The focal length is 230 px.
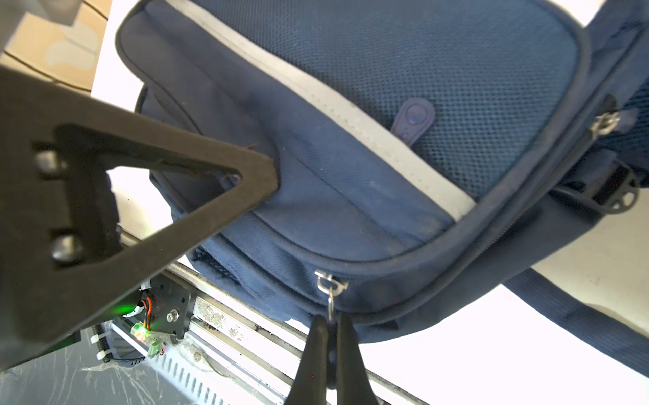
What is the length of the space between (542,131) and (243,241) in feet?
0.402

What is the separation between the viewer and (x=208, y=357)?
0.277m

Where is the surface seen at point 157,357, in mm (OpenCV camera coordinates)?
(-224, 196, 294)

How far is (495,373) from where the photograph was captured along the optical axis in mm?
182

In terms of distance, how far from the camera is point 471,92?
83 mm

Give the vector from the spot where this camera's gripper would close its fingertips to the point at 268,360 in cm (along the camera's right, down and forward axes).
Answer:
(-6.6, 11.8, 15.5)

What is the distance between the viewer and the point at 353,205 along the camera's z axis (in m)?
0.092

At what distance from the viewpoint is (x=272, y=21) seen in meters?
0.115

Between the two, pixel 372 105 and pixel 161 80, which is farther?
pixel 161 80

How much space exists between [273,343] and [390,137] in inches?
9.91

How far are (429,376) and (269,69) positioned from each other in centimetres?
25.1

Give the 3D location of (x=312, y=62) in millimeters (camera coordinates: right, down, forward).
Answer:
(-7, -58, 104)

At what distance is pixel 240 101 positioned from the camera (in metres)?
0.118

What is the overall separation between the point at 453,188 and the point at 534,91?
0.135 ft

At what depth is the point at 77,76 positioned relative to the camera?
41.8 centimetres

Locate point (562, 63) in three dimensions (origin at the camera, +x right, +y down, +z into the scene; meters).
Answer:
(0.081, -0.044, 0.078)

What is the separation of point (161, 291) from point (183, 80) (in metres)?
0.283

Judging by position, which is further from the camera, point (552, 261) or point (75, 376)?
point (75, 376)

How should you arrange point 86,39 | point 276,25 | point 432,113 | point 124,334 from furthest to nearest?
point 86,39 → point 124,334 → point 276,25 → point 432,113

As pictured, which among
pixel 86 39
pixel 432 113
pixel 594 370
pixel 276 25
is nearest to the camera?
pixel 432 113

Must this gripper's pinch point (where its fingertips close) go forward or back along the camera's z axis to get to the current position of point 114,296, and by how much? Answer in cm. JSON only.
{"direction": "back", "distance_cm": 2.0}

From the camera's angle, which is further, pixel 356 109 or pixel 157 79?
pixel 157 79

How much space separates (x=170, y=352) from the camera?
0.289 metres

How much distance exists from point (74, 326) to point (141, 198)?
0.345 meters

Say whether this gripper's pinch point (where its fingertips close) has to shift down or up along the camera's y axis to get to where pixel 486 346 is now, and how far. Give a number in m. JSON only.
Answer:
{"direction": "down", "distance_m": 0.064}

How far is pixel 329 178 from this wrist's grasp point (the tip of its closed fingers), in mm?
58

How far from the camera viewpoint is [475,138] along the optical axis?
81 mm
